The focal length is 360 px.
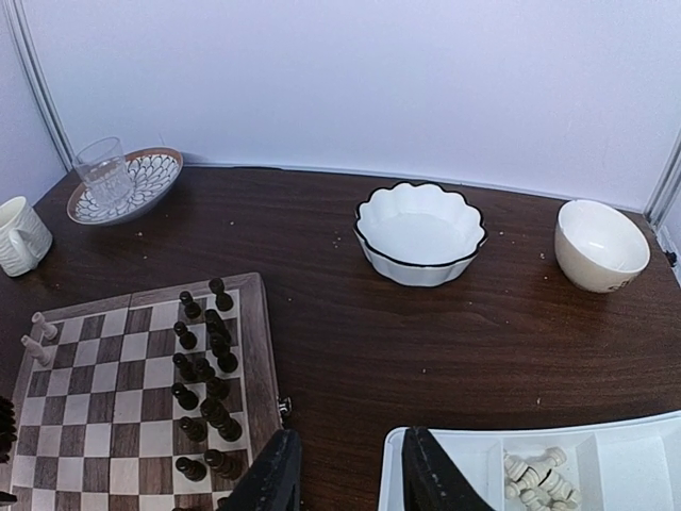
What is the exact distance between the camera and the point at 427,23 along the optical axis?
0.385 meters

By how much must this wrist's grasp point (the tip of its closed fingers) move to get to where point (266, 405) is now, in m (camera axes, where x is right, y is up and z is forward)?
(-0.062, -0.061, 0.162)

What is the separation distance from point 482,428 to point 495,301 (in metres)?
0.137

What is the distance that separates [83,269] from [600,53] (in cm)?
75.0

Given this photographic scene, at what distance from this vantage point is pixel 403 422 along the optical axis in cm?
26.4

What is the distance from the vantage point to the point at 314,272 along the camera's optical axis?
38.5 centimetres

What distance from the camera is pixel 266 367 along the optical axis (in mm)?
278

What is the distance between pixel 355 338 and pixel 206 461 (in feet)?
0.573

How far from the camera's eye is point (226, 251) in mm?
413

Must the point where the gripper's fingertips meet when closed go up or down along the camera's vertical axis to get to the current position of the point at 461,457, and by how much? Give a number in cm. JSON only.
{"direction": "down", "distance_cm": 10.0}

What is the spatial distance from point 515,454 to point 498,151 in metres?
0.406

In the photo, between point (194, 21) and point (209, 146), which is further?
point (209, 146)

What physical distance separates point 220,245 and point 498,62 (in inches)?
16.72

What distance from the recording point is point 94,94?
0.534 metres

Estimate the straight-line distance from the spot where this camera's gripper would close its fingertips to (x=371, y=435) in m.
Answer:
0.187

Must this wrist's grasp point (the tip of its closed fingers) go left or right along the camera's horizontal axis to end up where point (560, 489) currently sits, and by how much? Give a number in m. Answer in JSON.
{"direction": "right", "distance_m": 0.155}

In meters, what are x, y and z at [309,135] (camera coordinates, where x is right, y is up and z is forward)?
(-0.056, 0.178, 0.529)

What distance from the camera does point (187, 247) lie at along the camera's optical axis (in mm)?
421

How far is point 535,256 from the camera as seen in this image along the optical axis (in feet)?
1.275

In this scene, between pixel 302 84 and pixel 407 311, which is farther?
pixel 302 84

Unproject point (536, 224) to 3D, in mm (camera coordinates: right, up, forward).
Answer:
(252, 38, 430)

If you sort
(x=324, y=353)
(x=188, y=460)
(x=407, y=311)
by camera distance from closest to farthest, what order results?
(x=188, y=460), (x=324, y=353), (x=407, y=311)

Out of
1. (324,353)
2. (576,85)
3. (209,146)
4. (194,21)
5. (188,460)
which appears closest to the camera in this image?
(188,460)

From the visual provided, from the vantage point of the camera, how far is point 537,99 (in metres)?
0.414

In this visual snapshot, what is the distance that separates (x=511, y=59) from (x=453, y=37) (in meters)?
0.080

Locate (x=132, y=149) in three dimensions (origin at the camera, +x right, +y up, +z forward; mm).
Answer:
(-422, 204, 610)

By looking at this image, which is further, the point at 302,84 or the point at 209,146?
the point at 209,146
